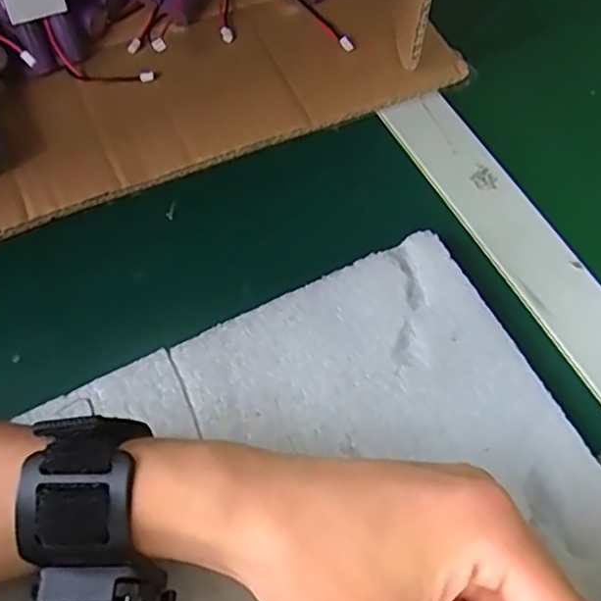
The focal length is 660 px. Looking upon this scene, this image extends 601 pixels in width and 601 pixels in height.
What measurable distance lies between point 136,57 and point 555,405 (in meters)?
0.293

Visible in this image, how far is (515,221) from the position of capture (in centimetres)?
34.5

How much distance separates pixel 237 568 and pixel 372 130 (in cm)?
24.9

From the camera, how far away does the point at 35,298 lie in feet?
1.057

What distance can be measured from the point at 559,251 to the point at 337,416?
14.9 centimetres

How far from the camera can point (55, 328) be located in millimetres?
317

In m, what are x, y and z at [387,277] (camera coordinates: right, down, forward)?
(0.042, -0.011, 0.316)

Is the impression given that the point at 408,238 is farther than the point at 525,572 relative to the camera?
Yes

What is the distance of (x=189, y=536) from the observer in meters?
0.205

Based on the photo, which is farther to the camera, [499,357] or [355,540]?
[499,357]

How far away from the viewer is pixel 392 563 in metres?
0.192

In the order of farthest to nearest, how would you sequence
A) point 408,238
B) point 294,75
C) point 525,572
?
point 294,75 → point 408,238 → point 525,572

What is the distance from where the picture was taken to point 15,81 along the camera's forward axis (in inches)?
14.17

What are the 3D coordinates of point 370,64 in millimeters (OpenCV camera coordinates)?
(41, -138, 384)

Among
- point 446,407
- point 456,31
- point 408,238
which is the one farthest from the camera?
point 456,31

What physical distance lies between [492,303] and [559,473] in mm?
81

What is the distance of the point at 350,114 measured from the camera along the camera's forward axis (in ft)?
1.219

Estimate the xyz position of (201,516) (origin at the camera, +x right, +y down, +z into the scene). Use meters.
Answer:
(-0.030, 0.065, 0.204)

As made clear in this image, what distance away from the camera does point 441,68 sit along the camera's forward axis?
38.7 cm

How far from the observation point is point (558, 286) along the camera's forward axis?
0.327 metres

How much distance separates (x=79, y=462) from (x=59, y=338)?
0.387ft

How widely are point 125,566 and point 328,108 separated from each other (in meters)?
0.255

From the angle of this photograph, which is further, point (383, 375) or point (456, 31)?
point (456, 31)
